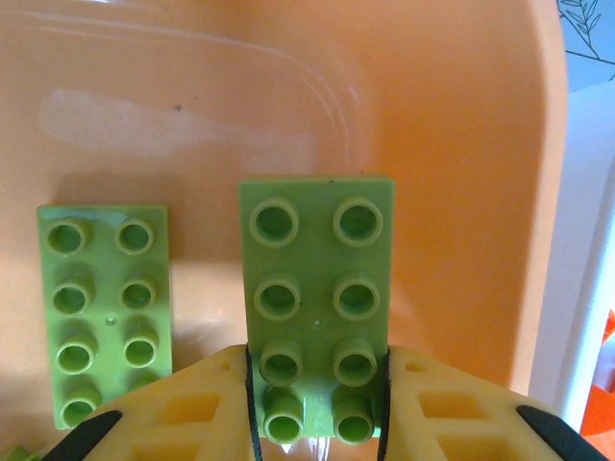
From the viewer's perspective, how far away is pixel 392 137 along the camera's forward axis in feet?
0.36

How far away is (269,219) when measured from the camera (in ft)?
0.24

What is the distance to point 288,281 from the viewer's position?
74 millimetres

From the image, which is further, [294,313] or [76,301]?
[76,301]

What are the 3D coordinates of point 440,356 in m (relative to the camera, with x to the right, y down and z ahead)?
(0.037, 0.036, 0.107)

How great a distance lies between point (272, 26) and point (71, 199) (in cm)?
7.3

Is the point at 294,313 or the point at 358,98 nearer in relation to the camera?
the point at 294,313

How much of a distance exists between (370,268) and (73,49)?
0.304ft

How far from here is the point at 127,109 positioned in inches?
4.02

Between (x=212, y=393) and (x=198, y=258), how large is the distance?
0.05m

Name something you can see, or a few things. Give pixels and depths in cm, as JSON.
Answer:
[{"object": "green lego", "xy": [317, 279], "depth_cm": 7.6}]

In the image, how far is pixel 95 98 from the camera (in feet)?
0.33

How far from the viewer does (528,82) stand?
0.07m

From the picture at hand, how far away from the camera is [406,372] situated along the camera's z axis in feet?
0.25

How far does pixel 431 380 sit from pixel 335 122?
7.9cm

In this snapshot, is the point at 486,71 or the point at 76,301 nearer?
the point at 486,71

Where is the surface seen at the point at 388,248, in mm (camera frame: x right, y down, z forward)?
(16, 3, 75)

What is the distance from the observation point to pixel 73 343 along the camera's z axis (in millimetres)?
101
